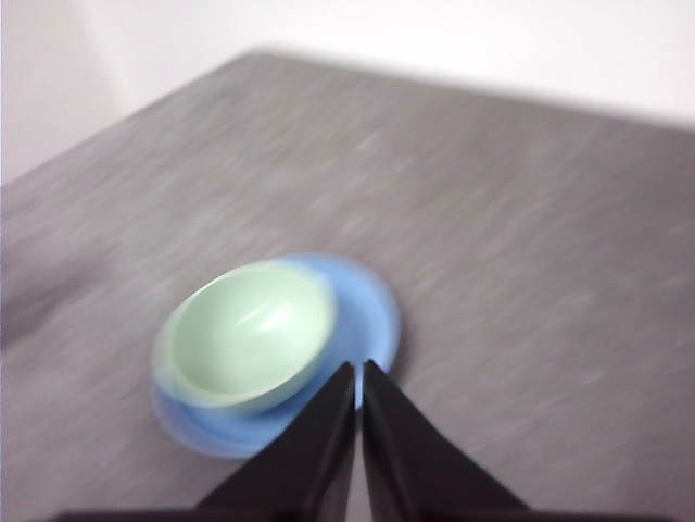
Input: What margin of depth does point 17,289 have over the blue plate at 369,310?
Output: Approximately 10 cm.
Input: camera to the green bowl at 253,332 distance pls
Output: Approximately 45 cm.
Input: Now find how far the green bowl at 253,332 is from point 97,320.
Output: Approximately 17 cm.
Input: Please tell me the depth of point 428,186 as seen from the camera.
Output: Approximately 60 cm.
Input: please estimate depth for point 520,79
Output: Approximately 71 cm.
